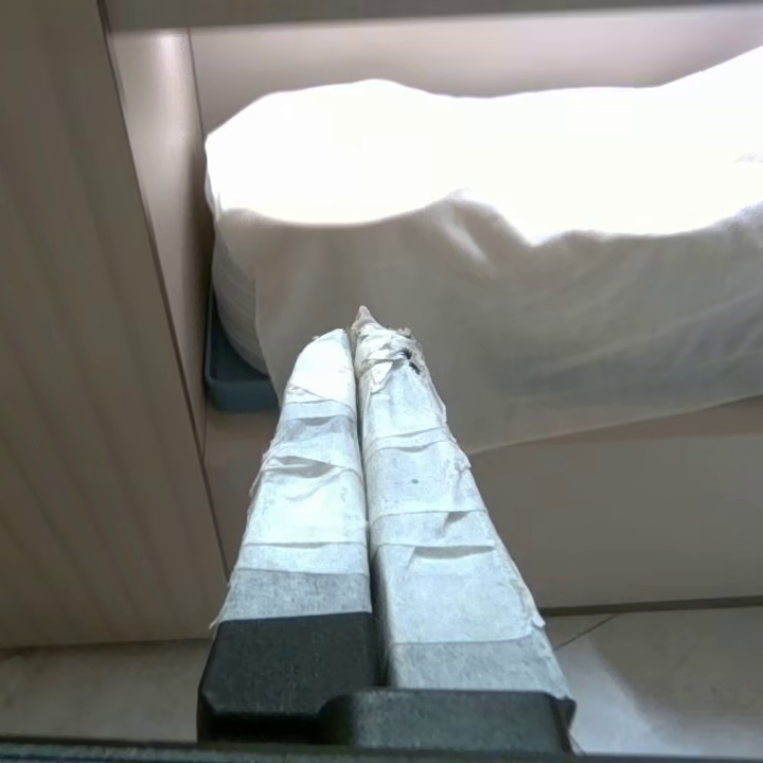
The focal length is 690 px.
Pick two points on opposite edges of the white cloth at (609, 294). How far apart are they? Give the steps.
Real span ≈ 33.1 cm
Endpoints: (587, 89), (624, 422)
Span in the image = sqrt((624 - 587)^2 + (422 - 89)^2) = 335 px
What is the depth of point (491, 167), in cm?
57.1
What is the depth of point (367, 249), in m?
0.55
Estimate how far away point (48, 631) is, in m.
0.87
